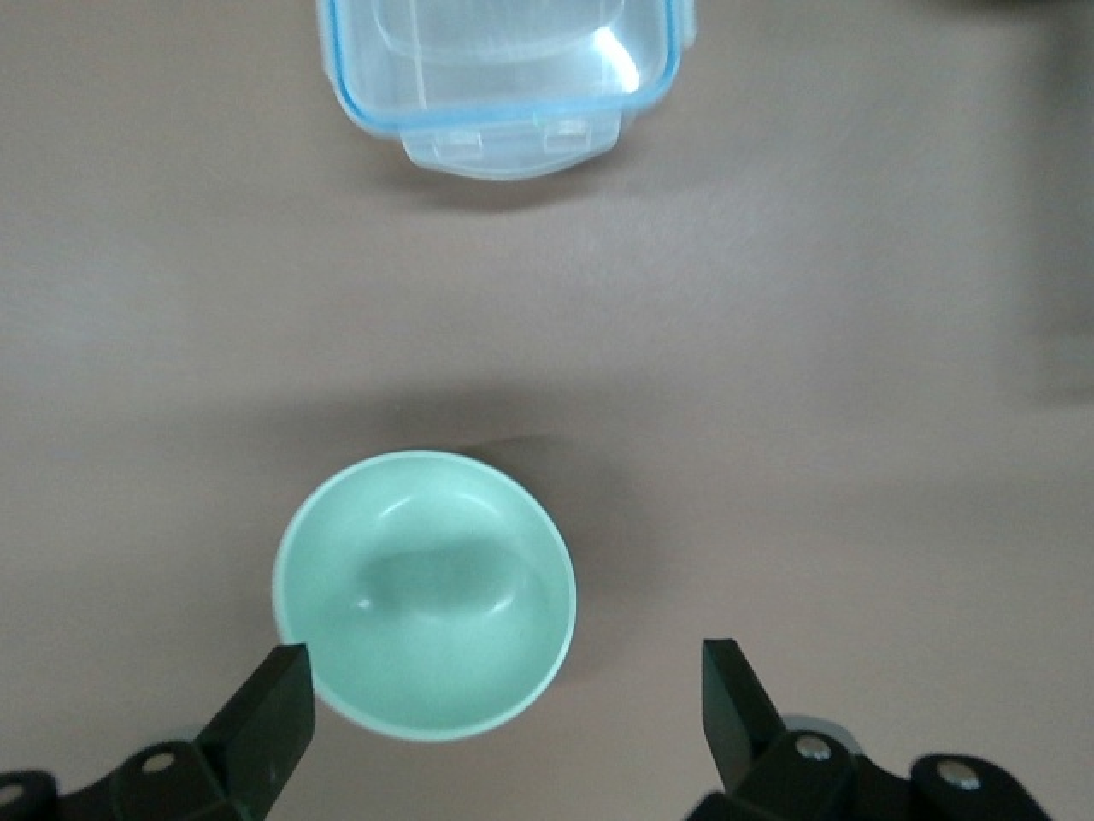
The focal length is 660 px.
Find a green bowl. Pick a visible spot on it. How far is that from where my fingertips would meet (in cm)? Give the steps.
Where the fingertips would meet: at (507, 654), depth ≈ 16.4 cm
Green bowl: at (423, 572), depth ≈ 33.4 cm
Forward = object depth − fingertip depth = 33.4 − 16.4 = 17.0 cm
Right of the fingertips ≈ -5.4 cm
Down from the fingertips ≈ 2.0 cm
Distance = √(forward² + right² + down²) = √(17.0² + (-5.4)² + 2.0²) = 17.9 cm
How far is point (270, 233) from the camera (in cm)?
31.9
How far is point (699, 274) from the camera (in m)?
0.316
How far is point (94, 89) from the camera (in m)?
0.312
